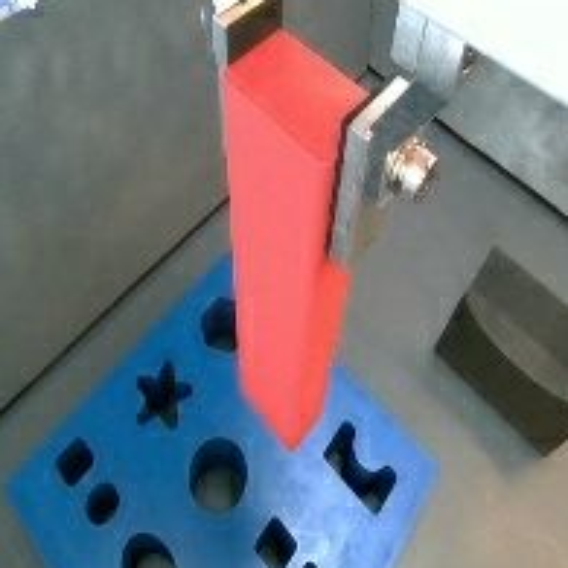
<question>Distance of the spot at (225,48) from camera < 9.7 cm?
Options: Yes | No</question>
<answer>No</answer>
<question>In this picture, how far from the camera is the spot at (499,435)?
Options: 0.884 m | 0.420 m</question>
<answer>0.420 m</answer>
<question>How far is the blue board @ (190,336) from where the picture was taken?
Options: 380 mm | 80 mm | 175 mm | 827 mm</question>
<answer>380 mm</answer>
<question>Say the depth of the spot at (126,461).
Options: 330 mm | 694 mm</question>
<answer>330 mm</answer>
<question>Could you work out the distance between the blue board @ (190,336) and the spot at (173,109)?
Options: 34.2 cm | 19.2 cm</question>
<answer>19.2 cm</answer>
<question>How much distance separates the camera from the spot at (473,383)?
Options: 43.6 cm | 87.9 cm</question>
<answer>43.6 cm</answer>
